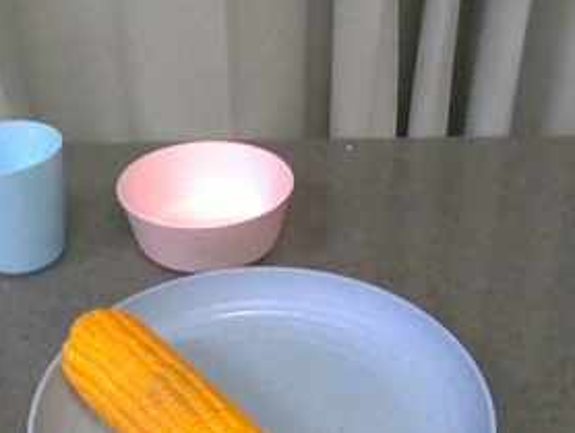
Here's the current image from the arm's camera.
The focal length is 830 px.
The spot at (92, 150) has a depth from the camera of 726 millimeters.
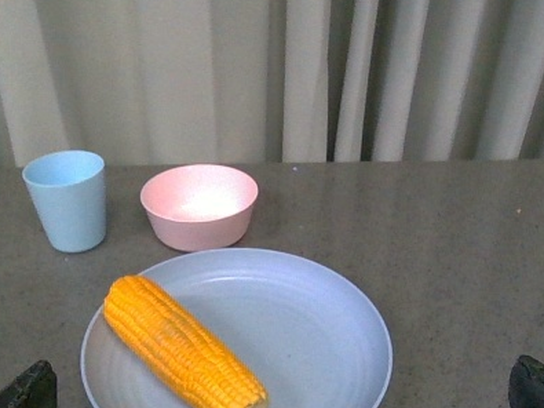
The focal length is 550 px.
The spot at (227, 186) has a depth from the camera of 613 millimeters.
